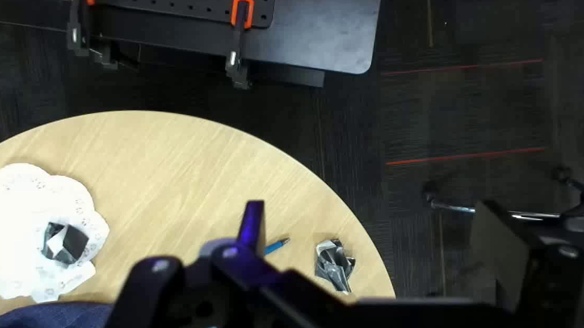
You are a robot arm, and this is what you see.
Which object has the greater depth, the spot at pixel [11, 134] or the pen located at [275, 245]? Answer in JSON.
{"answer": "spot at pixel [11, 134]"}

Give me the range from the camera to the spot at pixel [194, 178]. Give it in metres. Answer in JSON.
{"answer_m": 0.64}

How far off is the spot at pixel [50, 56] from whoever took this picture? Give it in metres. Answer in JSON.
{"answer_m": 1.33}

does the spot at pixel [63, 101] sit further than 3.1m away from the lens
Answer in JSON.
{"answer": false}

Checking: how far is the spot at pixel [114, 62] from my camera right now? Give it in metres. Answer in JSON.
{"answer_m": 0.62}

